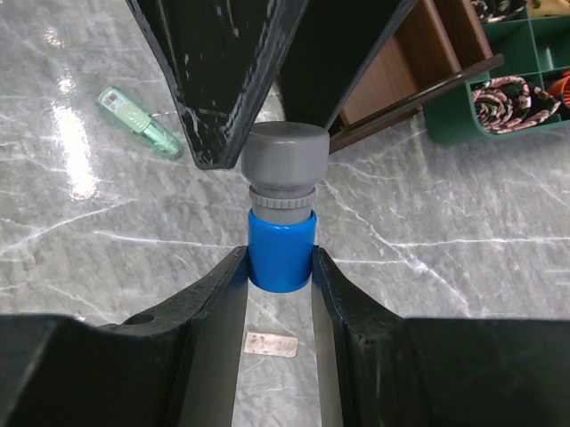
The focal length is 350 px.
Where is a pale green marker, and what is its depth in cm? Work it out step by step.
Pixel: (113, 102)
Edges: (134, 132), (149, 115)
Size in pixels = sqrt((149 - 134)^2 + (132 - 115)^2) = 23 px
Real size: about 2.2 cm
Distance = focal length * real size / size in pixels = 350 * 2.2 / 23 = 33.5 cm
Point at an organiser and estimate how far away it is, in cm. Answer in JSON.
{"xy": [533, 46], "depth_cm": 38.5}
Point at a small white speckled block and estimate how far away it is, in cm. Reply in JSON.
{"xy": [268, 344], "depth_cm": 35.4}
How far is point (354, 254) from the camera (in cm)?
39.4
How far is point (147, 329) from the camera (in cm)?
6.5
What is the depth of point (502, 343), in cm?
3.2
